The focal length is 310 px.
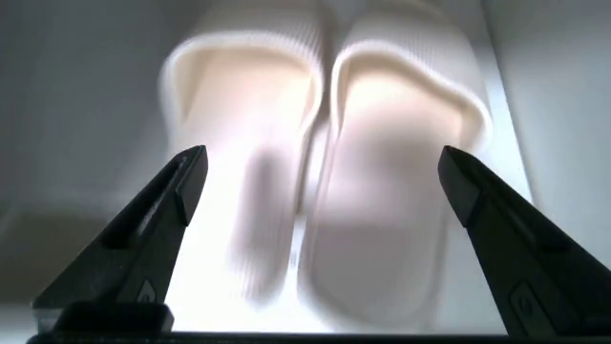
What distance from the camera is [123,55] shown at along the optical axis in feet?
0.772

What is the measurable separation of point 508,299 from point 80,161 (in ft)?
0.784

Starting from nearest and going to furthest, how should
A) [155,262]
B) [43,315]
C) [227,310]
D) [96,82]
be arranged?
1. [43,315]
2. [155,262]
3. [227,310]
4. [96,82]

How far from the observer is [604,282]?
0.066 m

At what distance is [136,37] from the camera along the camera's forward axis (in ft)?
0.797

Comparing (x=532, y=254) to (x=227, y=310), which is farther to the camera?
(x=227, y=310)

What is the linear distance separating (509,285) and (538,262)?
0.015m

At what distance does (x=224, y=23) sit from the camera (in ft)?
0.575

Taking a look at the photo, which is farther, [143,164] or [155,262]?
[143,164]

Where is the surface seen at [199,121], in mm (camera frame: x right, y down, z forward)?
(-67, -30, 195)

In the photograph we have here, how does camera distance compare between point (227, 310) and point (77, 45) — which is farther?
point (77, 45)

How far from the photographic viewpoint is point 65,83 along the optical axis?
22.3 centimetres

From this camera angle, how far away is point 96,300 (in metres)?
0.062

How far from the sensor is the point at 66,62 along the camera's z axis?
0.230 meters

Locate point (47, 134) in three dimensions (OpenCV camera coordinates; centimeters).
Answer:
(-17.6, -2.4, 20.9)

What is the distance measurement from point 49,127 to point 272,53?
0.162 meters

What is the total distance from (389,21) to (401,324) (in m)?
0.171

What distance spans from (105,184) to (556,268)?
0.225 meters

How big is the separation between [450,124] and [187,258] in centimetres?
17.8

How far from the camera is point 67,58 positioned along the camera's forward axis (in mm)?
231

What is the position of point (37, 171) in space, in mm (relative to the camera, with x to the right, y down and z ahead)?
(-175, 1, 200)

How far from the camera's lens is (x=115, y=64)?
0.232m

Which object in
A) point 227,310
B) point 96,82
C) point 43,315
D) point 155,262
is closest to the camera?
point 43,315
